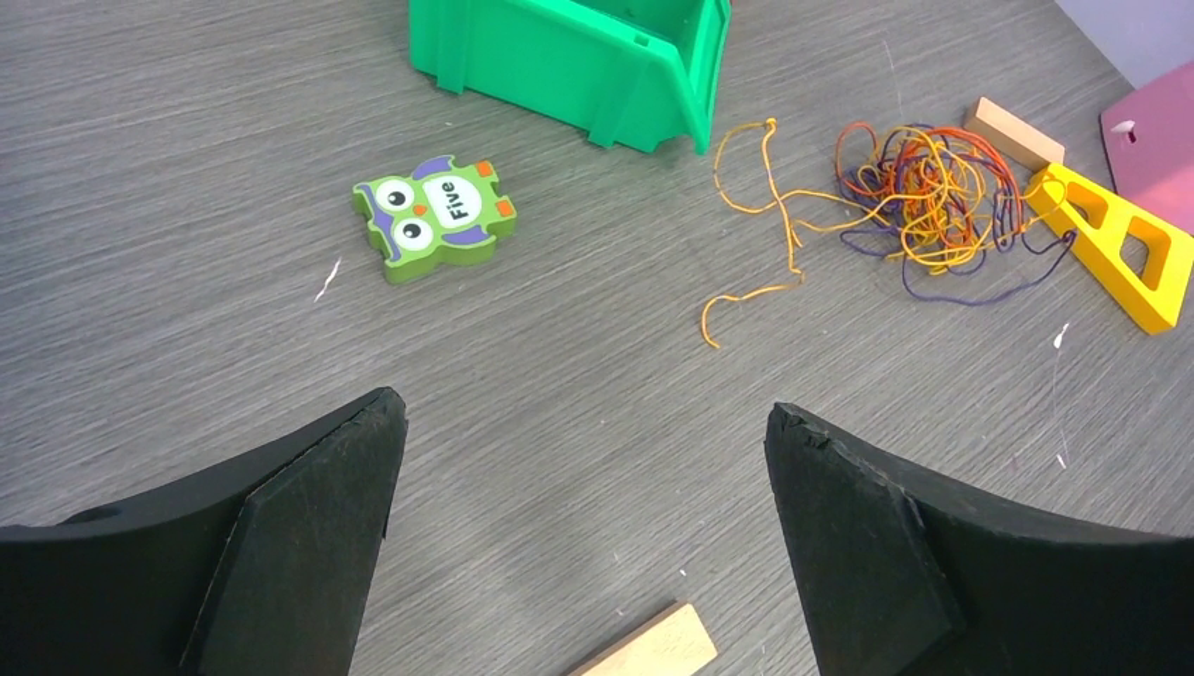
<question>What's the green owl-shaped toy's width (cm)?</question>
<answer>6.7 cm</answer>
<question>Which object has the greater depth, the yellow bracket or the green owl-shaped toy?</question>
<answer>the yellow bracket</answer>
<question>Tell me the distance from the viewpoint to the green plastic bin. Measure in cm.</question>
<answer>30.3 cm</answer>
